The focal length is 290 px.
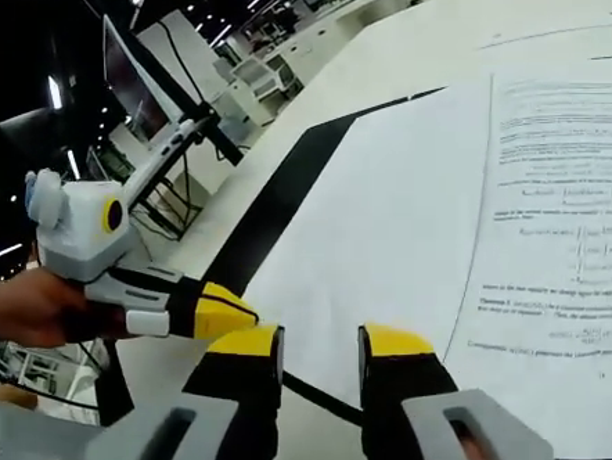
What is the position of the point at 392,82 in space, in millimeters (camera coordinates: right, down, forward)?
(126, -212, 373)

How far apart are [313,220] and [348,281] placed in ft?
0.296

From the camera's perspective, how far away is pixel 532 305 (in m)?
0.099

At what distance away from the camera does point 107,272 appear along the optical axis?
19.2 cm

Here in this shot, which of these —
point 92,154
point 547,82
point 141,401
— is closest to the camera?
point 547,82

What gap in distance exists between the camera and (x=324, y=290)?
7.71 inches

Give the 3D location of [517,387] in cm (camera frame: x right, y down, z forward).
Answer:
(8.3, 6.6, 8.2)

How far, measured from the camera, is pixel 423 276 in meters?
0.152

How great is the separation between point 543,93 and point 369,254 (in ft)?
0.647

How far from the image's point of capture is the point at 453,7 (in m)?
0.474

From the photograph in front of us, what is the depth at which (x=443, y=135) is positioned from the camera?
21.8 cm

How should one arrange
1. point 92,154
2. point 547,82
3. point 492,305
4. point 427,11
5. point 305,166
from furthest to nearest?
point 92,154 → point 427,11 → point 305,166 → point 547,82 → point 492,305

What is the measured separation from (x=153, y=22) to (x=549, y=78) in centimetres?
537.4

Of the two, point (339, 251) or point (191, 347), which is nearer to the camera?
point (339, 251)

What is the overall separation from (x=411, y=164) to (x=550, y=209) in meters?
0.125

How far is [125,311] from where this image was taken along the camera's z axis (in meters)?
0.168

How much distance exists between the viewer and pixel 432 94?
272 millimetres

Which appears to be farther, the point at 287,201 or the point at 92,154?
the point at 92,154

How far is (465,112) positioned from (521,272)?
6.51 inches

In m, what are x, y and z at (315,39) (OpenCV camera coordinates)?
(0.071, -1.665, 2.181)

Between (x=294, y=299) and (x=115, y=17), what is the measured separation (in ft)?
1.621

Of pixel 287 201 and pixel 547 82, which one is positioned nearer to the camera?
pixel 547 82

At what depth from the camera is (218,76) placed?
388.1 cm
